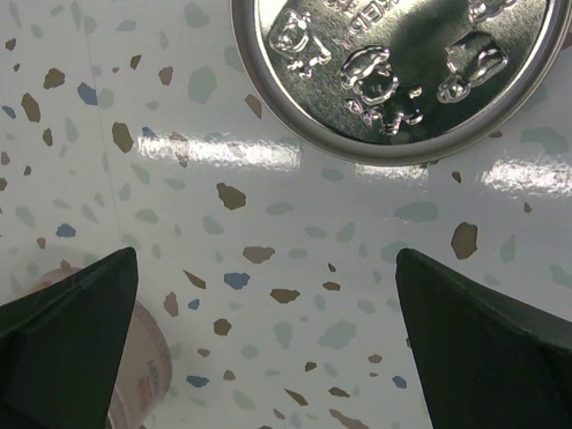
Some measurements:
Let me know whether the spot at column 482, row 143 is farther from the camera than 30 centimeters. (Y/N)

N

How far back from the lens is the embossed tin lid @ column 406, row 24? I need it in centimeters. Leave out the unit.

19.7

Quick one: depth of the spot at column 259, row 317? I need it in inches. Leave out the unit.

11.6

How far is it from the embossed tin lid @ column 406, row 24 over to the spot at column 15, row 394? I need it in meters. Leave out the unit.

0.193

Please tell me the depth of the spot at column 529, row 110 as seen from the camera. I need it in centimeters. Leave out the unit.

19.8

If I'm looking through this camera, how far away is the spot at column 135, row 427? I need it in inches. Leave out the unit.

12.2

